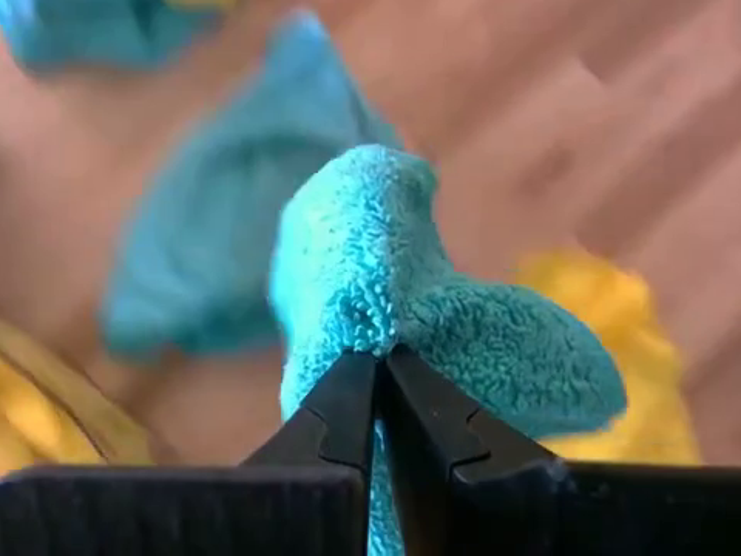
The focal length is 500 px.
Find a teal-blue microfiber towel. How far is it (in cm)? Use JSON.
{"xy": [184, 298], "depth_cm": 31.6}
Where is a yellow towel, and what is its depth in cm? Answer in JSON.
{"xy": [599, 292], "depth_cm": 33.6}
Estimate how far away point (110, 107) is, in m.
0.37
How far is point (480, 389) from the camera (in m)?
0.11
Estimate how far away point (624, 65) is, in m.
0.39
